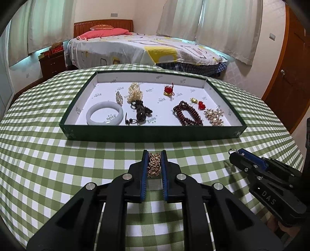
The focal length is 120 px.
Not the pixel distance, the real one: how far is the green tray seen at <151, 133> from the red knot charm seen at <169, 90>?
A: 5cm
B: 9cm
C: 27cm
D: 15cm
D: 15cm
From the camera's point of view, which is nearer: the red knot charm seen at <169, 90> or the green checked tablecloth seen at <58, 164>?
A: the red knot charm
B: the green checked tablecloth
B: the green checked tablecloth
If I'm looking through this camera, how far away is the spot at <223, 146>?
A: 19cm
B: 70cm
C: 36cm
A: 19cm
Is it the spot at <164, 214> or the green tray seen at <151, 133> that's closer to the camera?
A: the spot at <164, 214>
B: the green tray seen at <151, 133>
A: the spot at <164, 214>
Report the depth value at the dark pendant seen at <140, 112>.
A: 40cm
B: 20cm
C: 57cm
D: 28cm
B: 20cm
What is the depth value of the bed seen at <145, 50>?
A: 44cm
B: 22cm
A: 44cm
